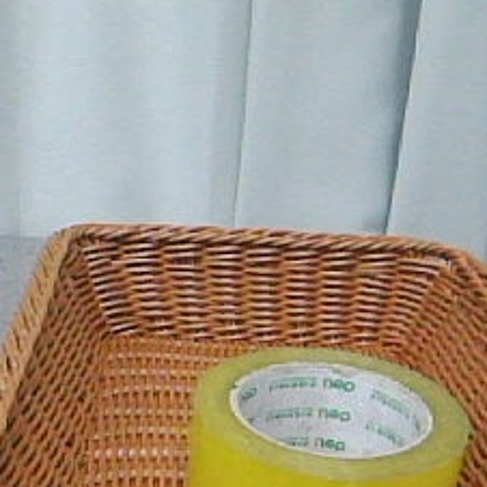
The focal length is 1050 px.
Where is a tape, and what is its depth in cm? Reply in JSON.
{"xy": [350, 438], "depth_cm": 46.5}
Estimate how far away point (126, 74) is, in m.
0.75
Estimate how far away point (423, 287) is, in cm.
60.9
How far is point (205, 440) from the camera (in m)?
0.41
